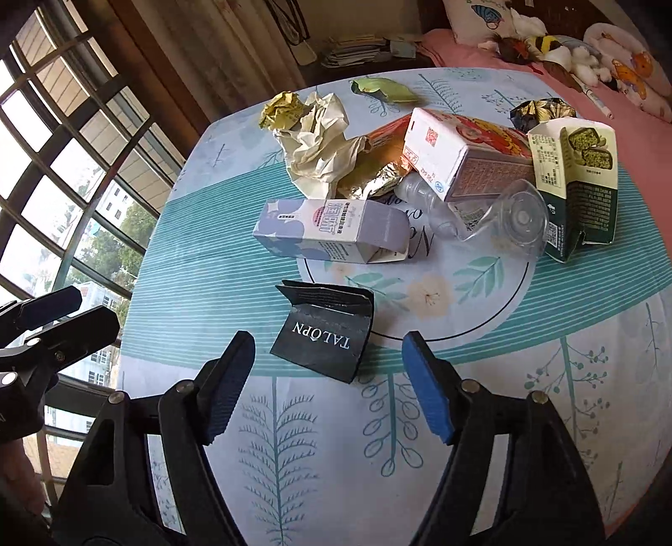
depth of the green wrapper at (384, 90)
26.6 cm
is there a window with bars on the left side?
yes, there is
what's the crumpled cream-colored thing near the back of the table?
It's a piece of crumpled paper.
How far apart are the flat black TALOPN box at (324, 336) and the surface at (391, 351) in real space, point to point?
4.5 cm
Say the depth of the pale purple carton at (332, 229).
17.0 cm
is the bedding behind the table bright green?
No, the bedding behind the table is pink.
The flat black TALOPN box at (324, 336) closer than 40 cm to the lens? True or false?
True
